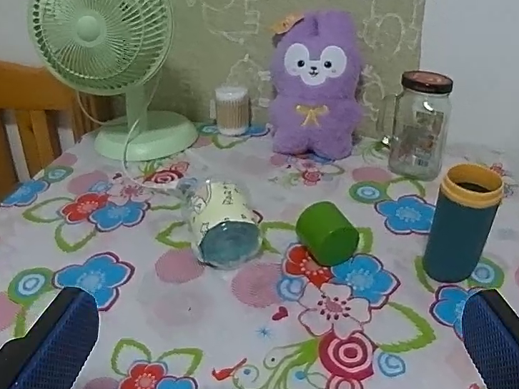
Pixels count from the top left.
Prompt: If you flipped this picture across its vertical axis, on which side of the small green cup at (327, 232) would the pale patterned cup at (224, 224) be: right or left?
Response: right

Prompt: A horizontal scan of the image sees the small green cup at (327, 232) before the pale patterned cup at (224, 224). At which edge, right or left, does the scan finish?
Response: left

